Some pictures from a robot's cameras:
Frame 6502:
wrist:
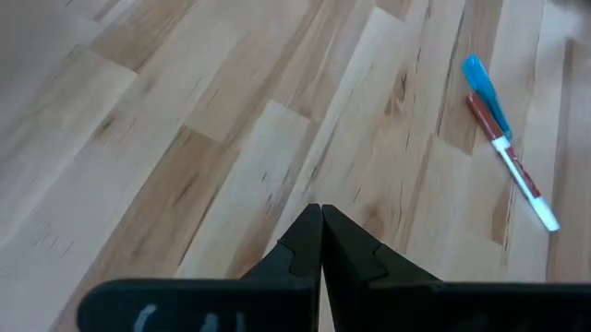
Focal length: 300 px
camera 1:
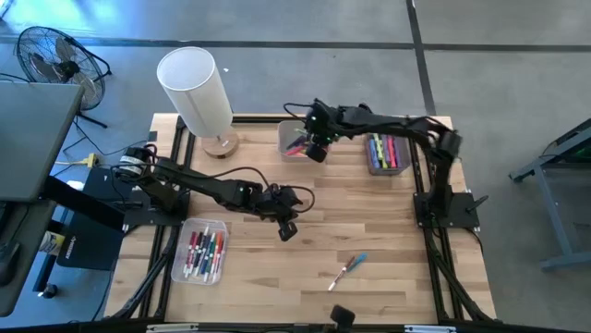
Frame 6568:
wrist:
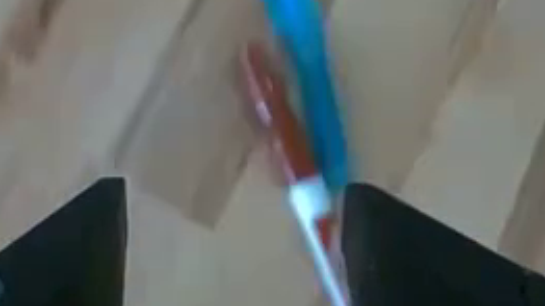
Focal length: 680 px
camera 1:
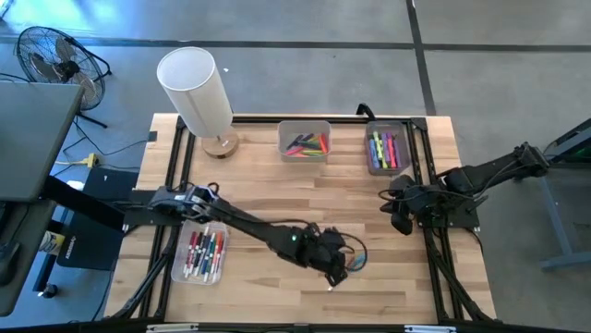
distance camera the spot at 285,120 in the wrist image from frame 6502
~225 millimeters
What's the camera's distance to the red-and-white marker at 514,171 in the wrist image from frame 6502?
~260 millimeters
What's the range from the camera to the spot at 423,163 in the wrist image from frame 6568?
~238 millimeters
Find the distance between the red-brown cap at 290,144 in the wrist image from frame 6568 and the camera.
~217 millimeters
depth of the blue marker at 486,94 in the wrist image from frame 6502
~275 millimeters
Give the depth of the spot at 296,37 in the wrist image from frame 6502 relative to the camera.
~250 millimeters
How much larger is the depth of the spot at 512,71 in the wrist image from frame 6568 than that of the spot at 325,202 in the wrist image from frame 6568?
~40 millimeters
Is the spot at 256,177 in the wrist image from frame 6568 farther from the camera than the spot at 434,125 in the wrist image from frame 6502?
nope
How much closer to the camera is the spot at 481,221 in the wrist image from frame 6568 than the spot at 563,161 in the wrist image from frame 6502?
45 millimeters
